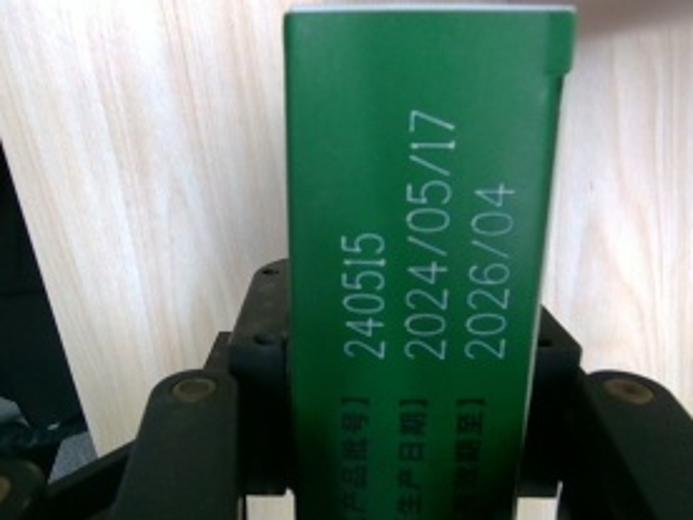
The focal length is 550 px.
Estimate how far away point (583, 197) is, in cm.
23.5
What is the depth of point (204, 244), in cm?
23.4
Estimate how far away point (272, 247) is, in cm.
23.6
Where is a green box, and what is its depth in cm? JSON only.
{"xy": [425, 84], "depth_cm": 5.8}
